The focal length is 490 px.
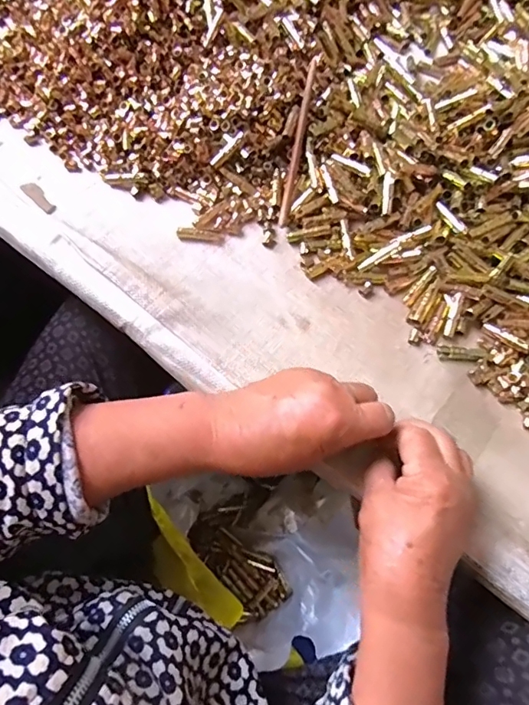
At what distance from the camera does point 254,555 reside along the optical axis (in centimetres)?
61.4

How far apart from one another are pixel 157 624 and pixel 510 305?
0.37m

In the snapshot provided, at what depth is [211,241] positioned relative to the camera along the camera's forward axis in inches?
17.45

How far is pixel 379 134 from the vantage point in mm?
483

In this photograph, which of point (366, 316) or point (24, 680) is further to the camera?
point (366, 316)

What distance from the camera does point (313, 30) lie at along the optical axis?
1.716 ft

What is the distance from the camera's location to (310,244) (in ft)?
1.45

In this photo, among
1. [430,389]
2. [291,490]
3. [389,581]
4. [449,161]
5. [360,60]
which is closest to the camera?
[389,581]

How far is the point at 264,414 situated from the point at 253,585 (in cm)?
37.3

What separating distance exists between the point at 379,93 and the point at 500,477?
397mm

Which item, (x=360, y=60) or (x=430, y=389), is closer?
(x=430, y=389)

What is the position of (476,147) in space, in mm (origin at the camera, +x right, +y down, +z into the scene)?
(201, -194, 461)

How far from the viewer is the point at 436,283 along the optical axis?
41.7 cm

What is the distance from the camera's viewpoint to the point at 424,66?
0.56 metres

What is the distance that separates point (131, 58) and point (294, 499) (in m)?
0.54

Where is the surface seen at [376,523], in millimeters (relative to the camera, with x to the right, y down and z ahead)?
(69, 106, 301)

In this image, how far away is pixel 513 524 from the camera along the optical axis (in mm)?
359

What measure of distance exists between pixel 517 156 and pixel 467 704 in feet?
1.48

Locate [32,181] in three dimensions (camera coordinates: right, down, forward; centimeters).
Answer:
(-22.0, -16.2, 46.2)

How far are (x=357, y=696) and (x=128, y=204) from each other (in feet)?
1.38

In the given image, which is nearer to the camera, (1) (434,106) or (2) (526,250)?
(2) (526,250)

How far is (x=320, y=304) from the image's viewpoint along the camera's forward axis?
0.42 m

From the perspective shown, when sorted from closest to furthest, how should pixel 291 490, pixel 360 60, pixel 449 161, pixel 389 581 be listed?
pixel 389 581, pixel 449 161, pixel 360 60, pixel 291 490
